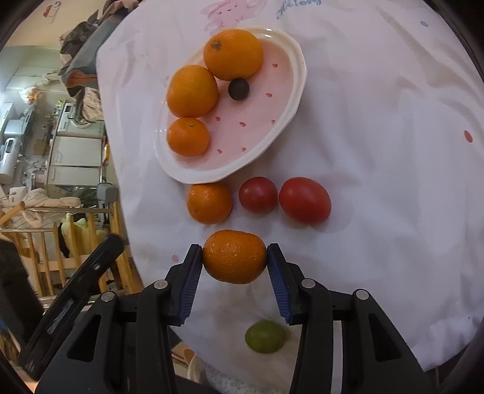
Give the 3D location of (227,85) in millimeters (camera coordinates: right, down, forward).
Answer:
(-9, -132, 182)

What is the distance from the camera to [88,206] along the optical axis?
1.712 metres

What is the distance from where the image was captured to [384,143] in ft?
0.307

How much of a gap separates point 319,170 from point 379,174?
46mm

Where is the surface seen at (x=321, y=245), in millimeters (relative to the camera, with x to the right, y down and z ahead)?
(61, 31, 120)

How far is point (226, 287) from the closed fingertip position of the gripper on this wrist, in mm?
57

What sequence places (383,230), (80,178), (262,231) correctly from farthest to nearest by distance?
(80,178) → (262,231) → (383,230)

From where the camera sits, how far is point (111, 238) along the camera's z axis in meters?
0.141

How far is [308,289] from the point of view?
0.071m

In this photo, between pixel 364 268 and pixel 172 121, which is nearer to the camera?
pixel 364 268

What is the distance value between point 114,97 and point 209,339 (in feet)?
1.562

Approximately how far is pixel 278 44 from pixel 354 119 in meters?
0.104

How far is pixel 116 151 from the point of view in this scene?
1.020ft

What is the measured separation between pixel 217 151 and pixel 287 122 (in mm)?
88

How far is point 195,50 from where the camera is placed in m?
0.210

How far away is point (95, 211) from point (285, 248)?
1.480 metres

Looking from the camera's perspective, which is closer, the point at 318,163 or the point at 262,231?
the point at 318,163

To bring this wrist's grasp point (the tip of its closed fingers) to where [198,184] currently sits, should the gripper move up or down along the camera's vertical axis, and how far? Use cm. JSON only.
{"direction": "up", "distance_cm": 5.2}

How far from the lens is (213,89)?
16.8cm

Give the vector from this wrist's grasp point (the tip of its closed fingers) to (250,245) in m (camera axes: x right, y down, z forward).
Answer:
(0.008, -0.011, -0.021)

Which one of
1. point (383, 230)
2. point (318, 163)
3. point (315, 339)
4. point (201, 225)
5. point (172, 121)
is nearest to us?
point (315, 339)

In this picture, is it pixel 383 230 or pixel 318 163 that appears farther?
pixel 318 163

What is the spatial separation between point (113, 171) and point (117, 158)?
1.854 metres

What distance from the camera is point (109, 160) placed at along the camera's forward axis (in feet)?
6.210

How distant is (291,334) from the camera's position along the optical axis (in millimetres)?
119

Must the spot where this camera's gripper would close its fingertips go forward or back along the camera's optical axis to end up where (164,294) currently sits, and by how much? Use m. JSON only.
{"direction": "back", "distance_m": 0.059}

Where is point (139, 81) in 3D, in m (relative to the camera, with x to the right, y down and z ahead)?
(-0.195, -0.246, 0.288)
